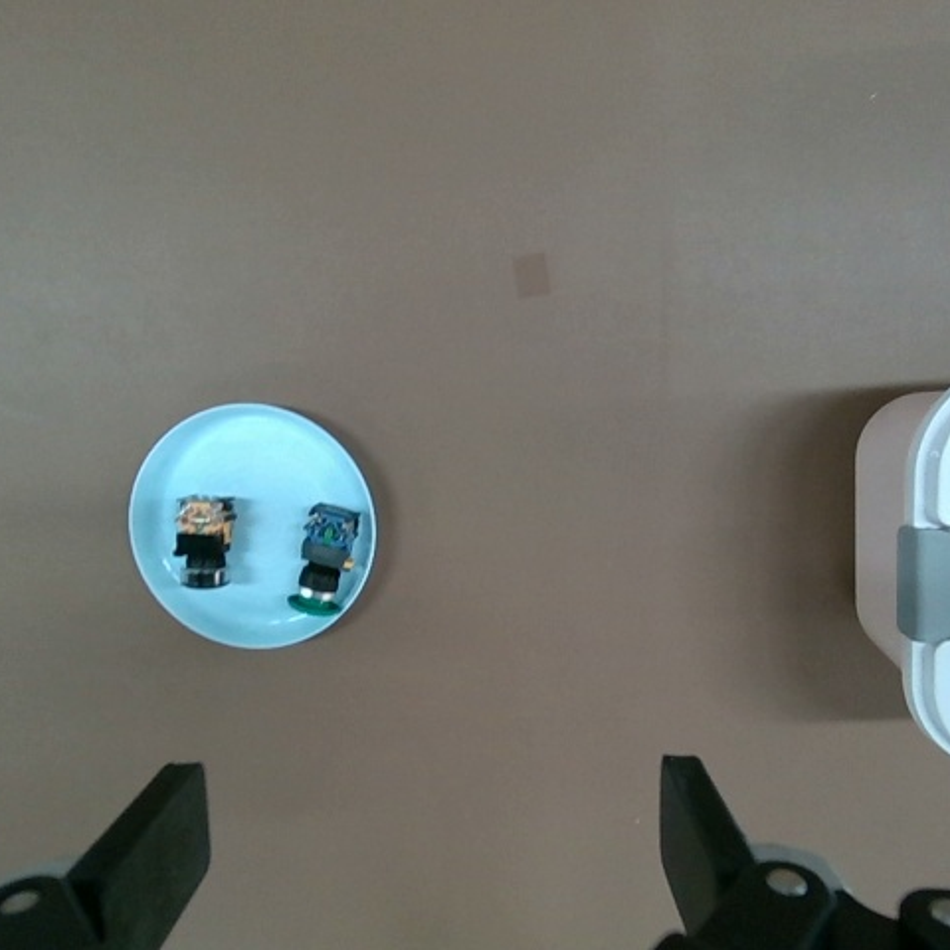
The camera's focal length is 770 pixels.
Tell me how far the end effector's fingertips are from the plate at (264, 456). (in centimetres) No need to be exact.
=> 45 centimetres
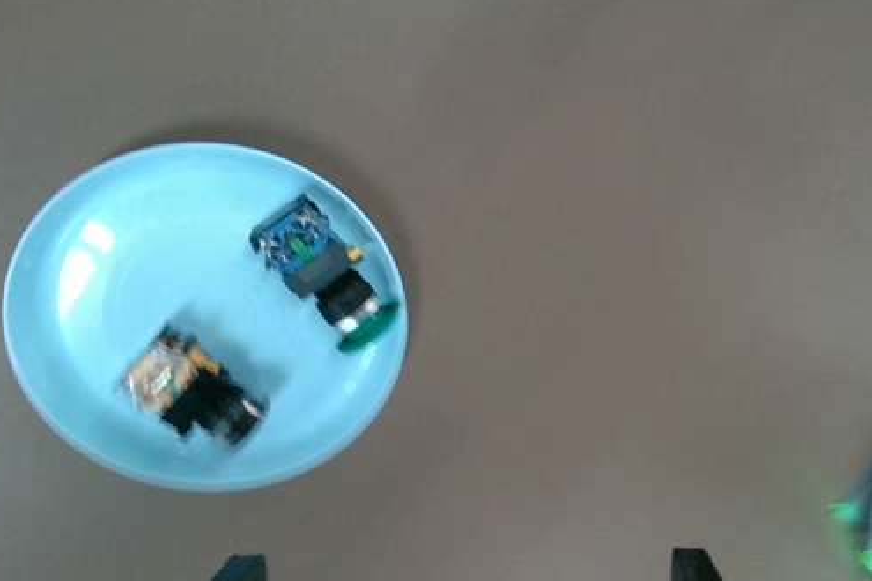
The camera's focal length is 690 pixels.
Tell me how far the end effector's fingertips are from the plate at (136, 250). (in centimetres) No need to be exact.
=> 26 centimetres
